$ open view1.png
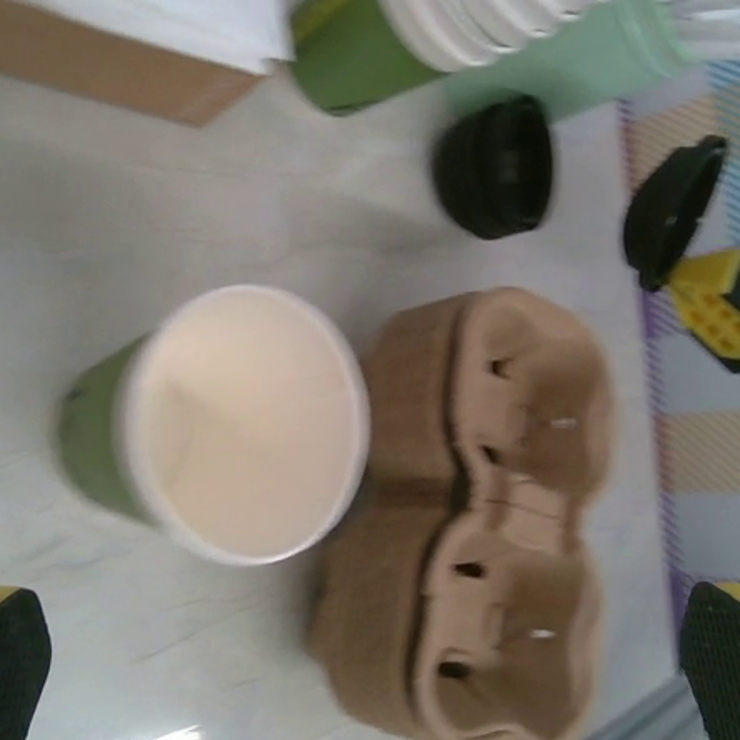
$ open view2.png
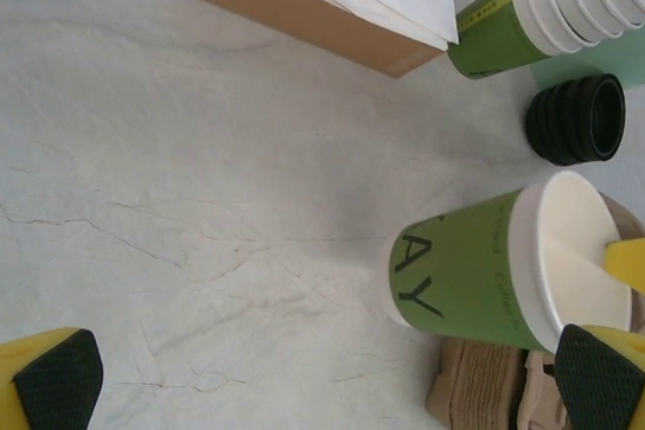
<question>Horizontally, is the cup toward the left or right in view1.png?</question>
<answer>left</answer>
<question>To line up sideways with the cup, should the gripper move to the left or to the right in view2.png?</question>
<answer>right</answer>
